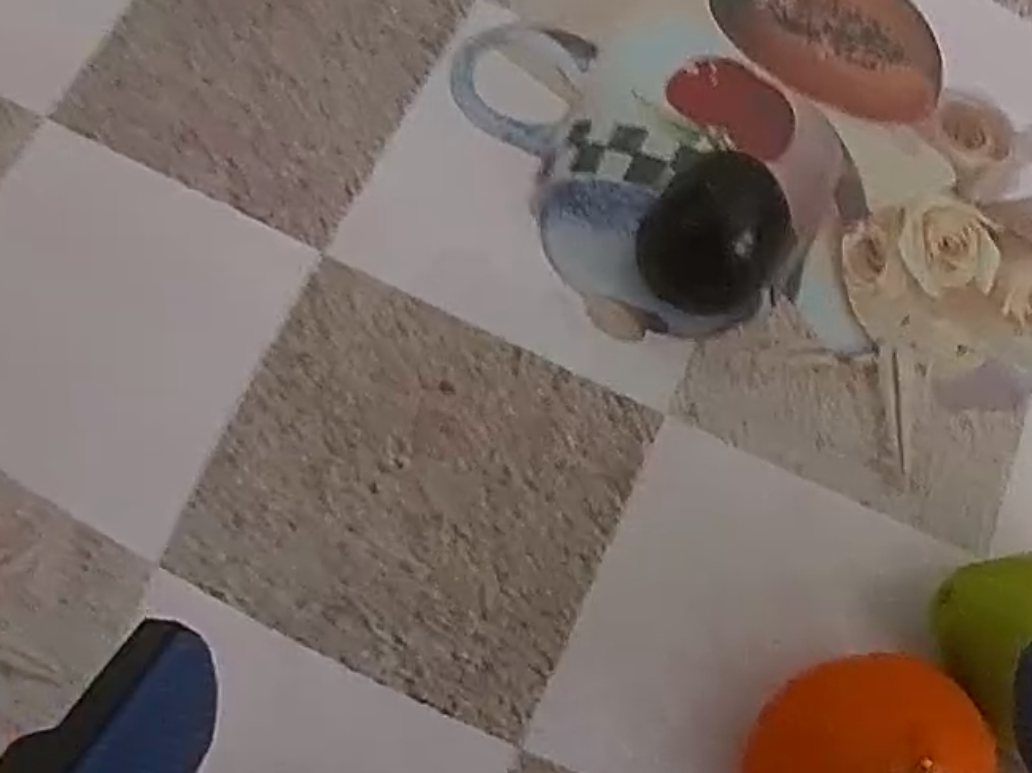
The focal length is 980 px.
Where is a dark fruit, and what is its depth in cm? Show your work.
Location: (719, 231)
Opposite edges: (670, 306), (763, 164)
Size in pixels = √((763 − 670)² + (306 − 164)²) = 170 px
Physical size ≈ 2.8 cm
Distance = focal length × physical size / size in pixels = 980 × 2.8 / 170 = 16.1 cm
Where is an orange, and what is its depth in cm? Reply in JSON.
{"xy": [870, 762], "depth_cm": 12.5}
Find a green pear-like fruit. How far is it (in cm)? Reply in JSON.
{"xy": [993, 603], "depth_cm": 14.1}
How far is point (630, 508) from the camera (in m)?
0.163
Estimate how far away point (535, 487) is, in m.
0.161
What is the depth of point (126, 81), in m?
0.171
